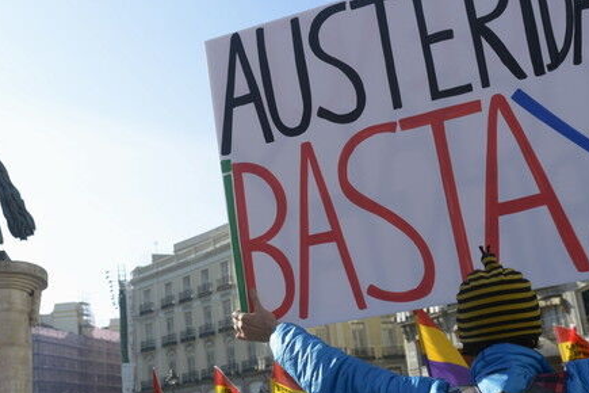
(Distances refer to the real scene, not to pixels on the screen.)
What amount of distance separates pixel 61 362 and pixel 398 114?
7787 cm

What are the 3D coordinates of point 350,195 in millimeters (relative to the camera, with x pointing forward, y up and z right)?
(3380, 2, 230)

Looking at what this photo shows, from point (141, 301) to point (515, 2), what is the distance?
6861cm

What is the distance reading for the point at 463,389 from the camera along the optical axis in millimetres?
1964

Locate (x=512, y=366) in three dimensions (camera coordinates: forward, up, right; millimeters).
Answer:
(1901, -396, 506)

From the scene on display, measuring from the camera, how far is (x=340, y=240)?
336cm

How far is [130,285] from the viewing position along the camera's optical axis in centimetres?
7149

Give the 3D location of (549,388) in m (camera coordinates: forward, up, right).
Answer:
(1.87, -0.44, 0.58)

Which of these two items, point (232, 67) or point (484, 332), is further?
point (232, 67)

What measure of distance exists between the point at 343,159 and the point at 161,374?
6541 centimetres

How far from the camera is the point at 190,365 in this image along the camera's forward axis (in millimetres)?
63554

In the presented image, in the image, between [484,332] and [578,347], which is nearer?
[484,332]

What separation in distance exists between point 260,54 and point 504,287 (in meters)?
1.94

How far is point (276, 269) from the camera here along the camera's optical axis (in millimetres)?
3367

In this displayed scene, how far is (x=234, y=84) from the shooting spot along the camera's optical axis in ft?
12.0

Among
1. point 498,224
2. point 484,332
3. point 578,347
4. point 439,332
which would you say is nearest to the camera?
point 484,332

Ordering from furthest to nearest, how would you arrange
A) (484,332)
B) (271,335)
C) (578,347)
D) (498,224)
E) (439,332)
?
(578,347), (439,332), (498,224), (271,335), (484,332)

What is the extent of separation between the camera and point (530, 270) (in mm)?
3096

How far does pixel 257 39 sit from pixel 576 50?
1.35 meters

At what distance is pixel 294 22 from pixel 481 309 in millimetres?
1997

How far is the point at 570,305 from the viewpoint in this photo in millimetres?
36482

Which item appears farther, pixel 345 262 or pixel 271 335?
pixel 345 262

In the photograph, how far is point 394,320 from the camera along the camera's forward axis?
187 ft
